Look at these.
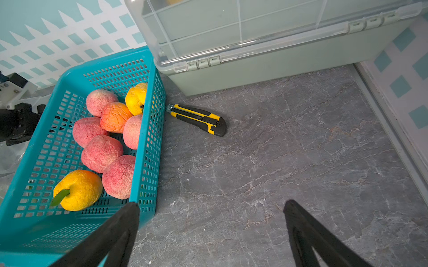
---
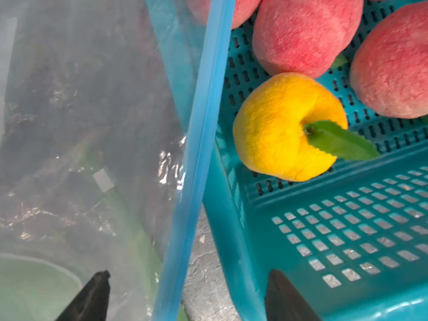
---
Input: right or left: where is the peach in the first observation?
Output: left
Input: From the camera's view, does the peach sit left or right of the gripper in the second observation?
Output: right
